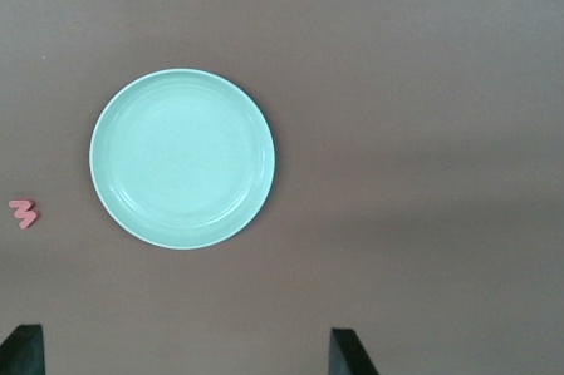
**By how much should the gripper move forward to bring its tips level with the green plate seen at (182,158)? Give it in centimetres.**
approx. 38.5 centimetres

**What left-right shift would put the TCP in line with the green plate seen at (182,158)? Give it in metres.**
left: 0.030 metres

